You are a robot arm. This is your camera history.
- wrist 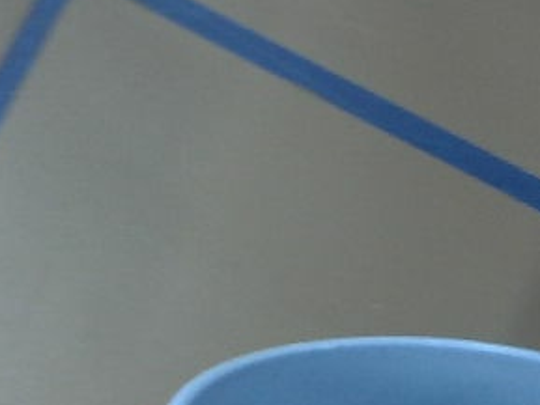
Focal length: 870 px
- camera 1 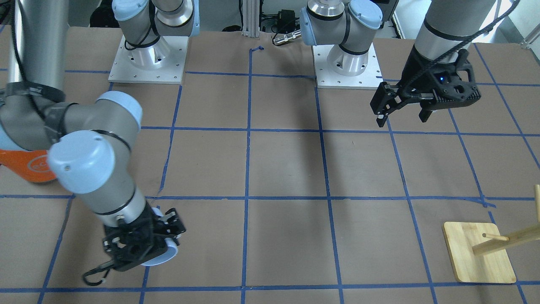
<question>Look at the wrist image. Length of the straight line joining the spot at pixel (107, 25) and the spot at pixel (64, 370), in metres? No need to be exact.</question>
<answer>Roughly 0.12 m in a straight line.</answer>
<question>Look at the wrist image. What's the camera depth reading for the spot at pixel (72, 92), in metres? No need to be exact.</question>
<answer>The spot at pixel (72, 92) sits about 0.29 m away.</answer>
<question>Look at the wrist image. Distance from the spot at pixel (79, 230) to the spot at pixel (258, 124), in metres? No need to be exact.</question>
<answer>About 0.07 m apart.</answer>
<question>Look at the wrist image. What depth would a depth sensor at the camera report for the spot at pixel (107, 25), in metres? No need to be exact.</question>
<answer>Depth: 0.29 m.</answer>
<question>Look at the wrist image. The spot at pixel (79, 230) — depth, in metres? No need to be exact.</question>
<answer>About 0.29 m from the camera.</answer>
